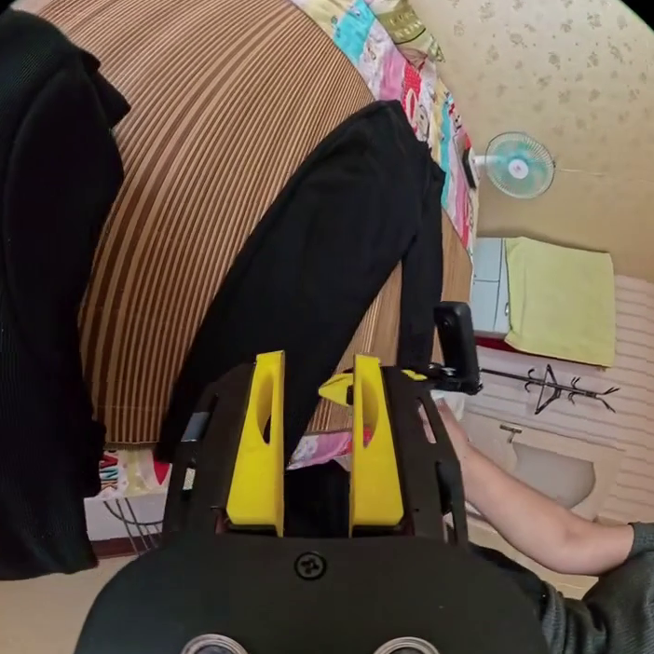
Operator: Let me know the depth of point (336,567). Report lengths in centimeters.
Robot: Roughly 4.0 centimeters from the viewpoint.
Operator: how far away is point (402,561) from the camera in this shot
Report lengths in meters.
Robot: Close to 0.040 meters.
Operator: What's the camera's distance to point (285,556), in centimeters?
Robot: That's 4.1 centimeters.
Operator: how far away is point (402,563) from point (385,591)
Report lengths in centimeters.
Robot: About 0.8 centimeters.
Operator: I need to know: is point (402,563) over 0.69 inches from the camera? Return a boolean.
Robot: True
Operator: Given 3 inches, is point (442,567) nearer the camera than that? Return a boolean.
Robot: True
